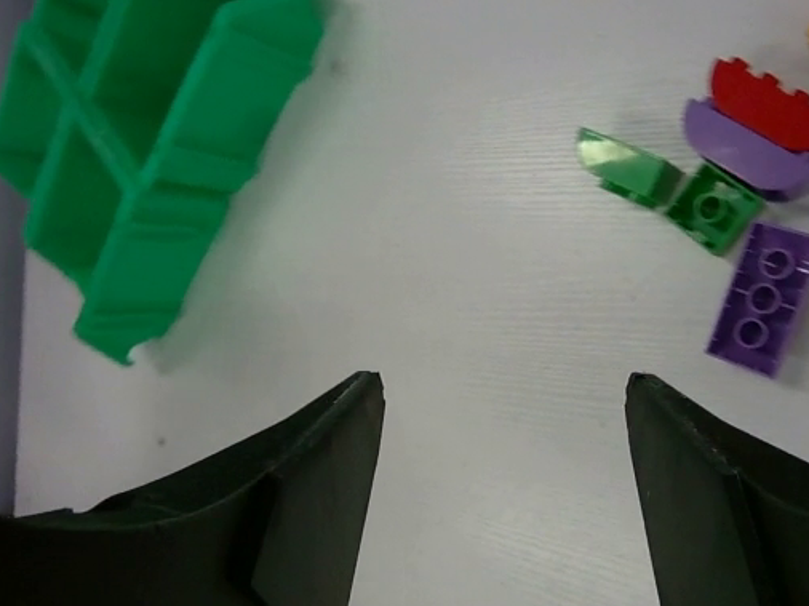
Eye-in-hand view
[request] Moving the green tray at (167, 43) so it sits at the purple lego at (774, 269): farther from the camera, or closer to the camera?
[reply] closer
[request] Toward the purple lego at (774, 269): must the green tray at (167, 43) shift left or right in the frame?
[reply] right
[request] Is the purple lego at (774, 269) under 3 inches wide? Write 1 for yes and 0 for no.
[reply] 1
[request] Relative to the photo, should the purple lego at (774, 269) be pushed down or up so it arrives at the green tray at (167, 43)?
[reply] up
